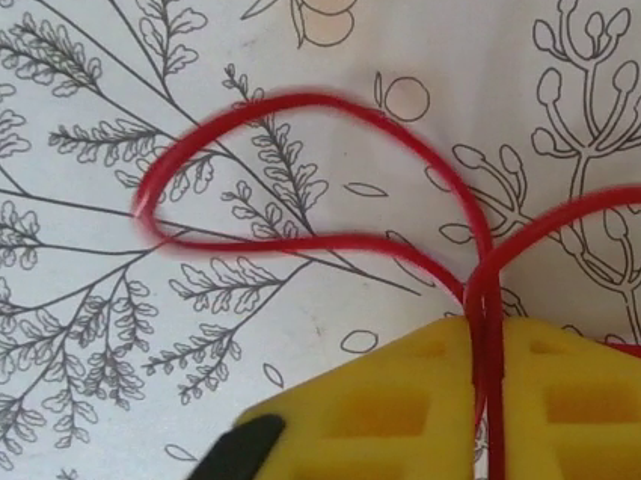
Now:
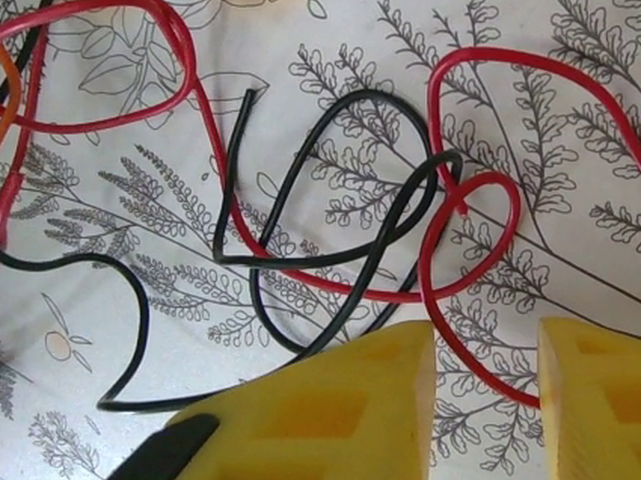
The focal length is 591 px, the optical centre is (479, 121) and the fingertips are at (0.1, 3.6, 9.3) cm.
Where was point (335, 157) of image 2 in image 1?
out of view
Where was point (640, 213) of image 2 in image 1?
[93, 127]
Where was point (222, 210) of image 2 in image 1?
out of view
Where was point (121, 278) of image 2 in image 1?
out of view
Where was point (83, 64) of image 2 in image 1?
out of view
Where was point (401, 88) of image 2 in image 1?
out of view
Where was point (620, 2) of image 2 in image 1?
out of view
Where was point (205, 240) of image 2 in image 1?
out of view
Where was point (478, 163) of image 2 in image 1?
out of view
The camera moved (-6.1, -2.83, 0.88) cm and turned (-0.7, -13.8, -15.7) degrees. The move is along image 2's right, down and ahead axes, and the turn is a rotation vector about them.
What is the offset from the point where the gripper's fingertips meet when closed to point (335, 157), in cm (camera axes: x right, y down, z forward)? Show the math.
Match in image 1: out of view, so can't triangulate
Depth ≈ 11.1 cm
Right of the camera = (x - centre x) * depth / focal length = (335 - 479) * 11.1 / 591 = -2.7 cm
Down from the camera = (y - centre y) * depth / focal length = (157 - 121) * 11.1 / 591 = 0.7 cm
Offset = (right, down, depth) - fingertips = (-2.7, 0.7, 11.1) - (0.1, 3.6, 9.3) = (-2.8, -2.9, 1.8) cm
Would closing now pinch that exact spot? no
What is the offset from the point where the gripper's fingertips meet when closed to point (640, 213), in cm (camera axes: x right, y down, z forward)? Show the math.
Match in image 1: (93, 127)
Lens distortion: small
Corrected for the turn = (93, 127) rotated by (0.7, 13.8, 15.7) degrees = (282, 45)
Parallax in x = 282 - 640 = -358 px
Pixels from centre = 282 - 479 = -197 px
Depth = (focal length * move right - pixels from centre * move ahead) / parallax = (591 * (-6.1) - (-197) * 0.88) / (-358) = (-3605.1 - (-173.36)) / (-358) = -3431.74 / (-358) = 9.6 cm
Right of the camera = (x - centre x) * depth / focal length = (640 - 479) * 9.6 / 591 = 2.6 cm
Down from the camera = (y - centre y) * depth / focal length = (213 - 121) * 9.6 / 591 = 1.5 cm
Offset = (right, down, depth) - fingertips = (2.6, 1.5, 9.6) - (0.1, 3.6, 9.3) = (2.5, -2.1, 0.3) cm
Would closing now pinch that exact spot? maybe
